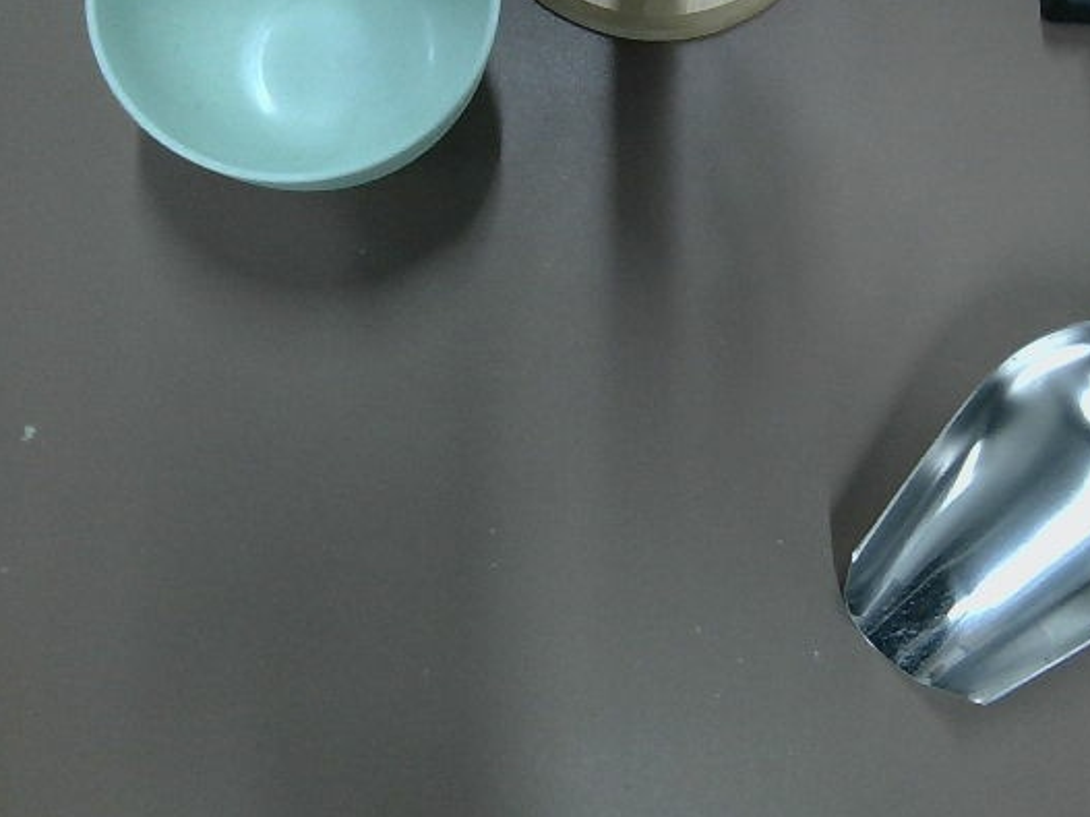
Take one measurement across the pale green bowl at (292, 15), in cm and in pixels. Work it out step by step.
Actual span ≈ 13.0 cm
Edges: (89, 25), (495, 25)
Span in pixels = 495 - 89 = 406 px
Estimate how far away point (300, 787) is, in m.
0.332
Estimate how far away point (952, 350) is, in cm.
36.9
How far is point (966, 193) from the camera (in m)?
0.379
